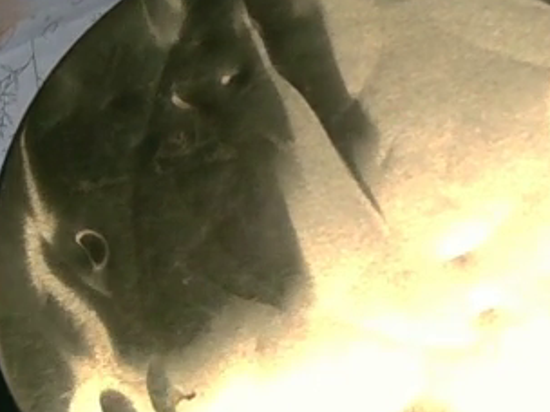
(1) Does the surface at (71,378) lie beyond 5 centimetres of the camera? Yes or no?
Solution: yes
